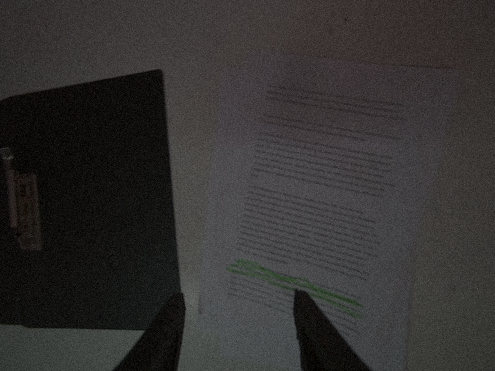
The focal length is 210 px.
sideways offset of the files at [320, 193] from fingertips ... 3.7 inches right
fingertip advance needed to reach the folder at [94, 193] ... 7.1 inches
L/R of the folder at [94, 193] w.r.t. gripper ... left
